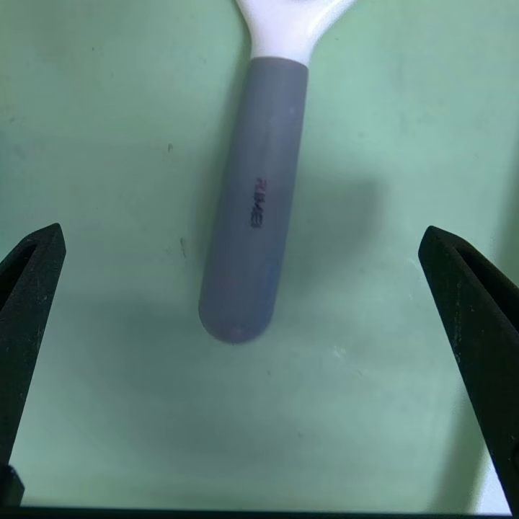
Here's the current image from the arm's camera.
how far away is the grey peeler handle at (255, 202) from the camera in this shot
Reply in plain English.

The grey peeler handle at (255, 202) lies at roughly 14 centimeters from the camera.

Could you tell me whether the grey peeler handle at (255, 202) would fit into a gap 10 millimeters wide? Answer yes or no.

No.

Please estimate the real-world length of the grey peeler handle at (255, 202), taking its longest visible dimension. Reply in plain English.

Along its longest axis, the grey peeler handle at (255, 202) measures 9 centimeters.

